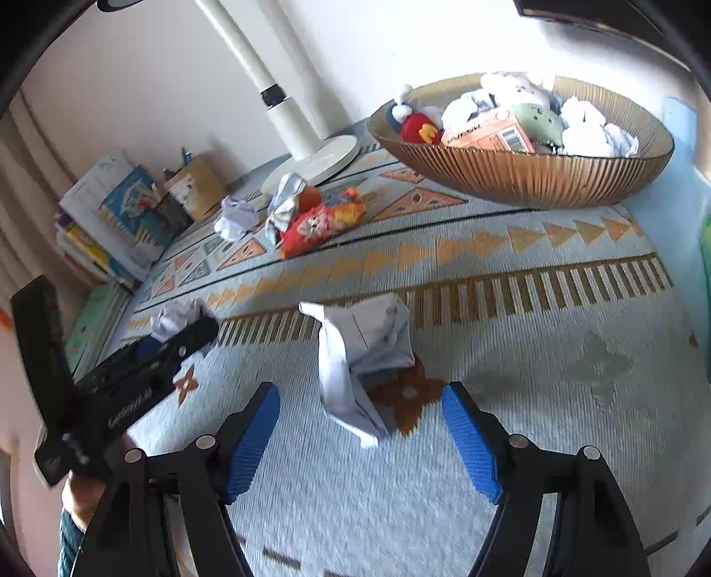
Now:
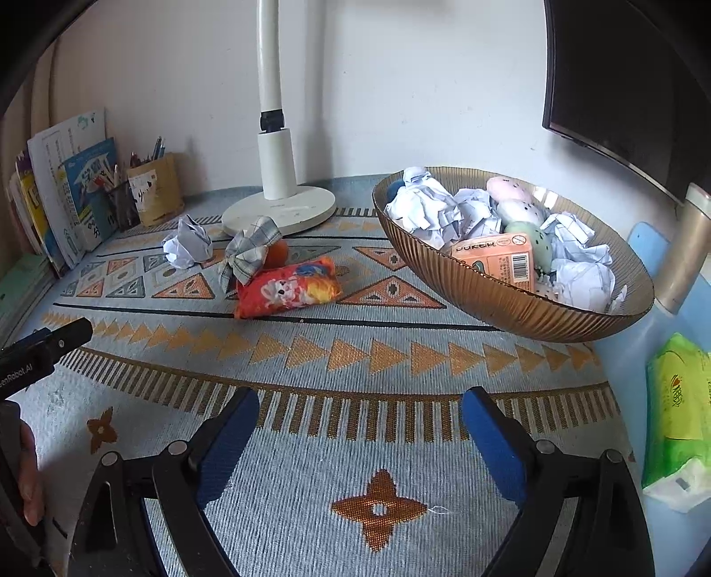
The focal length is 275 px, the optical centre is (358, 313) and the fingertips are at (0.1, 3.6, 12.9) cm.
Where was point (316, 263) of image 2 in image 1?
[343, 195]
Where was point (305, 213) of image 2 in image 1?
[331, 160]
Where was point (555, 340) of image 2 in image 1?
[578, 204]
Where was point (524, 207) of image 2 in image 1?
[517, 90]
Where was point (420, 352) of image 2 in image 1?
[444, 244]
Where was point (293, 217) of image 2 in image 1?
[322, 167]
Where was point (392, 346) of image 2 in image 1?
[418, 245]
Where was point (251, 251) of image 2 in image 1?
[285, 203]
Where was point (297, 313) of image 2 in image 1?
[335, 240]
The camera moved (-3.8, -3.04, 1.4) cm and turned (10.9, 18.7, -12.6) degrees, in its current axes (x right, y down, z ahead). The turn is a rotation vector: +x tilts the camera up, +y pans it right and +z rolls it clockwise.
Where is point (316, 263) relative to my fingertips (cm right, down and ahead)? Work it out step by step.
In image 1: (343, 195)
Lens distortion: small
With the camera's turn undone = (343, 195) rotated by (-10.9, -18.7, 12.6) degrees = (274, 238)
Parallax in x = 274 - 316 = -42 px
Pixels from centre = 274 - 358 = -84 px
Depth = (focal length * move right - pixels from centre * move ahead) / parallax = (275 * (-3.8) - (-84) * 1.4) / (-42) = (-1045 - (-117.6)) / (-42) = -927.4 / (-42) = 22.1 cm
Right of the camera = (x - centre x) * depth / focal length = (316 - 358) * 22.1 / 275 = -3.4 cm
Down from the camera = (y - centre y) * depth / focal length = (263 - 313) * 22.1 / 275 = -4.0 cm
From the fingertips = (right, down, depth) - fingertips = (-3.4, -4.0, 22.1) - (0.1, 3.6, 12.9) = (-3.5, -7.6, 9.2) cm
If I closed now, would that point be between the fingertips? no
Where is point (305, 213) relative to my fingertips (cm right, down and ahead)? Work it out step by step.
In image 1: (331, 160)
Lens distortion: too large to triangulate
Estimated depth ≈ 30.8 cm
Right of the camera ≈ -6.4 cm
Down from the camera ≈ -12.0 cm
From the fingertips = (right, down, depth) - fingertips = (-6.4, -12.0, 30.8) - (0.1, 3.6, 12.9) = (-6.5, -15.6, 17.9) cm
If I closed now, would that point be between the fingertips? no
